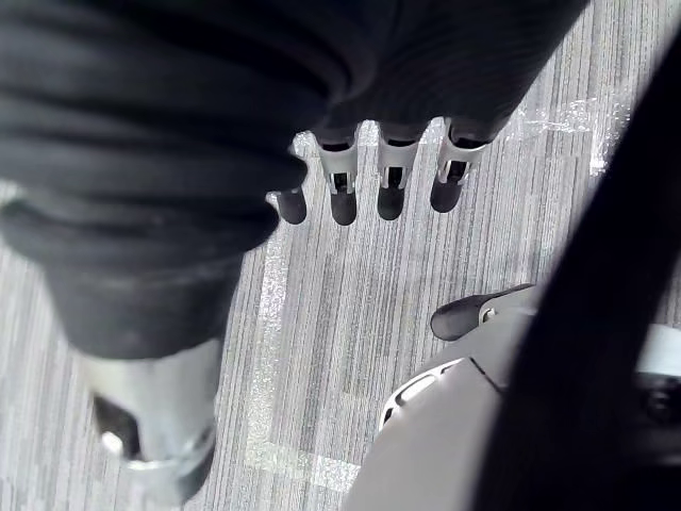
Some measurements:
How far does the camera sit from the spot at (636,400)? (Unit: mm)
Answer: 118 mm.
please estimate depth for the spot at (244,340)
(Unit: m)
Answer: 0.60 m.
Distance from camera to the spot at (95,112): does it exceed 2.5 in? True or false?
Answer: False.
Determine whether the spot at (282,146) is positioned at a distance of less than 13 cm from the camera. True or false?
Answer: True.
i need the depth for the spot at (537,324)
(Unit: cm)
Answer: 16 cm.
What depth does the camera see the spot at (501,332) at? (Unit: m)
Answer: 0.22 m.
